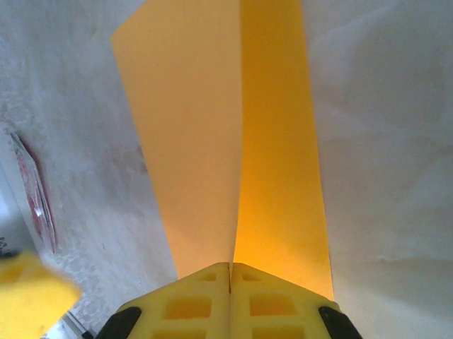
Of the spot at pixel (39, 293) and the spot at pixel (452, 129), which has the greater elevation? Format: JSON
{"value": "spot at pixel (39, 293)"}
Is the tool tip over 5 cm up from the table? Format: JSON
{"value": false}
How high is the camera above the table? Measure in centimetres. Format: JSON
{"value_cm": 7.8}
